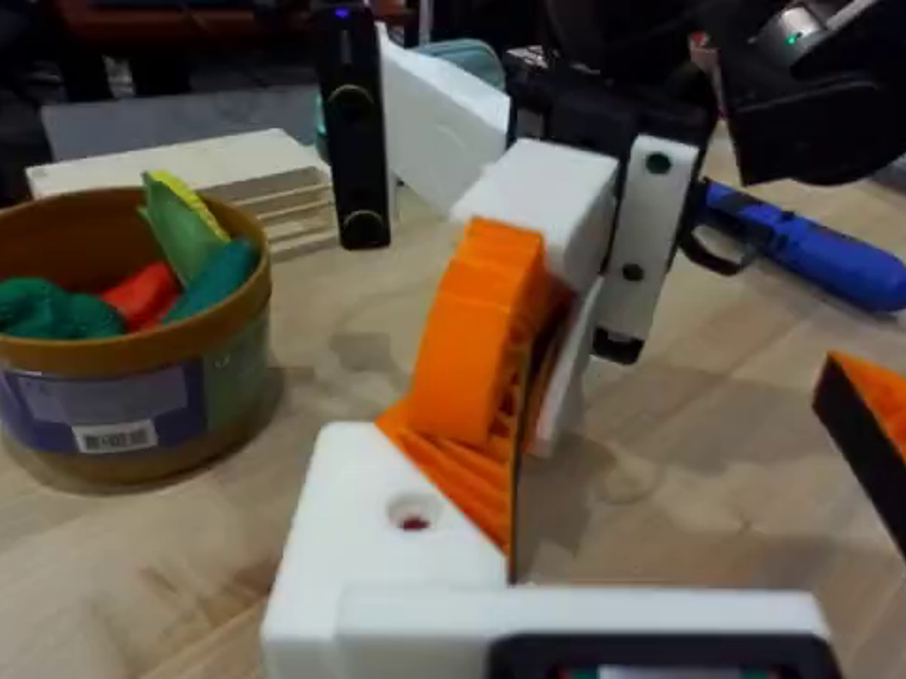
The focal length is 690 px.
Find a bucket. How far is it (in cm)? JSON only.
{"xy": [125, 406], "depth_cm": 29.3}
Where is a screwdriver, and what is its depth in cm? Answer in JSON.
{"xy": [855, 270], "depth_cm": 53.7}
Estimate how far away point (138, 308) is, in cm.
35.0
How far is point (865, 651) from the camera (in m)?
0.32
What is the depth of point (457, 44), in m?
0.66
